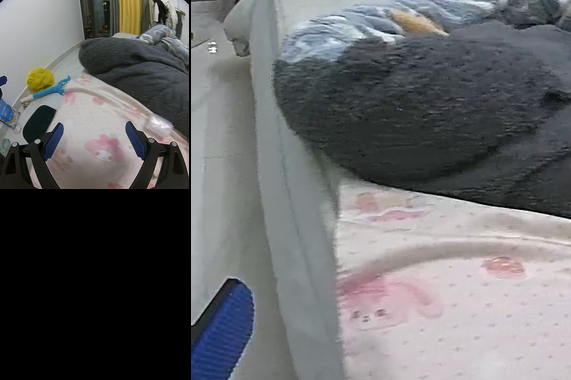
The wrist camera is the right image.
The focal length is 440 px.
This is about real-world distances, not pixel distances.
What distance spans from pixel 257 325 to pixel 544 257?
1.874ft

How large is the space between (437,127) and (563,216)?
12.6cm

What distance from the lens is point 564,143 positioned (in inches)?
12.84

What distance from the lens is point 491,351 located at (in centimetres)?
24.2

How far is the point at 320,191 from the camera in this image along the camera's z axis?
1.219ft

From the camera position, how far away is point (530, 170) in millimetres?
321

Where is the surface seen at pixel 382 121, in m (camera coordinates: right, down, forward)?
(0.001, -0.049, 0.312)

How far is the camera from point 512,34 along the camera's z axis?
388mm

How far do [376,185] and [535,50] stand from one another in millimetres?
186

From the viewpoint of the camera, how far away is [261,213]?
3.060ft

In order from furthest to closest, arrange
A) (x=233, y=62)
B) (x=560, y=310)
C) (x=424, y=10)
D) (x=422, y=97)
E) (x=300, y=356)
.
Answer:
1. (x=233, y=62)
2. (x=424, y=10)
3. (x=300, y=356)
4. (x=422, y=97)
5. (x=560, y=310)

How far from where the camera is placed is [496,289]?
10.92 inches

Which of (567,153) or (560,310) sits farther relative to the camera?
(567,153)

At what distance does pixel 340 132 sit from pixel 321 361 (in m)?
0.177

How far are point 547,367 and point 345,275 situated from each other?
0.463 feet

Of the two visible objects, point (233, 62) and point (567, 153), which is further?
point (233, 62)

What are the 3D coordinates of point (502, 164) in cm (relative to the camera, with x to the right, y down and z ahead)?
(9.2, -1.9, 32.4)

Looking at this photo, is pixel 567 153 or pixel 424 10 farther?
pixel 424 10

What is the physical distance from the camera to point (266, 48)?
31.29 inches

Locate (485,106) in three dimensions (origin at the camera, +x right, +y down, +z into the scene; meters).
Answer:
(0.076, -0.061, 0.311)

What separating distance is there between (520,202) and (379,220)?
110 millimetres

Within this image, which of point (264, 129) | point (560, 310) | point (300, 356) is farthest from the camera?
point (264, 129)

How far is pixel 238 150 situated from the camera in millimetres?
1091
